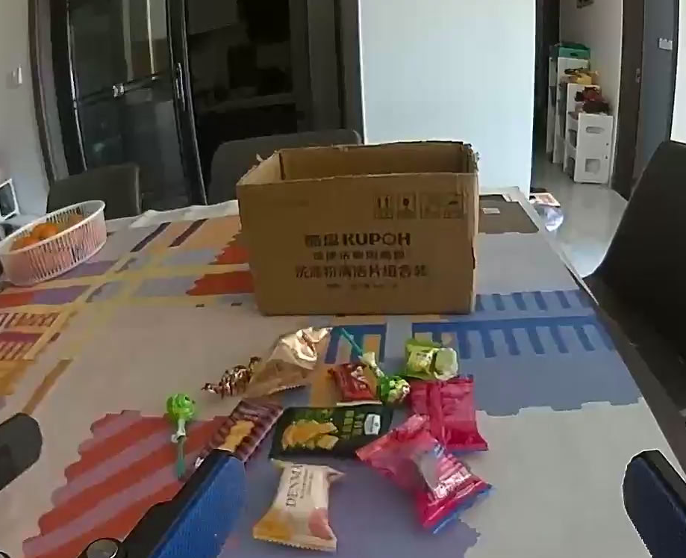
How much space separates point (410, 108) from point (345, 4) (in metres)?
0.449

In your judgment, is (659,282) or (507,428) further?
(659,282)

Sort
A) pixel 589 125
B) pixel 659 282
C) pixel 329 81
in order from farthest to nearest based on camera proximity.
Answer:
pixel 589 125, pixel 329 81, pixel 659 282

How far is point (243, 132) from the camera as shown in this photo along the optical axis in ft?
10.329

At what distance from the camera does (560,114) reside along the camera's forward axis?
3.661 m

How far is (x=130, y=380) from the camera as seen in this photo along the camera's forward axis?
0.431m

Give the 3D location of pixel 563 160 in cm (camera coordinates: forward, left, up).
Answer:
(377.0, -196.2, 113.0)

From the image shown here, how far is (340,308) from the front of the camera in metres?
0.484

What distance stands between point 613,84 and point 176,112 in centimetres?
319.6

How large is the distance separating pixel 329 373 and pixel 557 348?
21.0 cm

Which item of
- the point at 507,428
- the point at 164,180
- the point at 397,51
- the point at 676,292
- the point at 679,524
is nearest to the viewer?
the point at 679,524

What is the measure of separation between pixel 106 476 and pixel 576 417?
1.251ft

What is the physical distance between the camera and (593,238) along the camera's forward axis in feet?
7.874

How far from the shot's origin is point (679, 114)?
80.01 inches

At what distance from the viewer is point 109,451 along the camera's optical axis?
34.2 cm

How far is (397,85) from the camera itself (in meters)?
1.496

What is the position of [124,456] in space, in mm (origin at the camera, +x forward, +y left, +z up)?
(335, 190, -140)

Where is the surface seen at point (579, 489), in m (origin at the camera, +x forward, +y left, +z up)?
(0.249, -0.151, -0.138)

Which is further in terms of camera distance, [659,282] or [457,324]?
[659,282]

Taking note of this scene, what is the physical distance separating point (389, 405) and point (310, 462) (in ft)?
0.258

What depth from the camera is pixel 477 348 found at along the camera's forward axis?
1.336 feet

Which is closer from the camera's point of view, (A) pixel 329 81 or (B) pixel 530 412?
(B) pixel 530 412

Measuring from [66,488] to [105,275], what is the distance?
461 millimetres
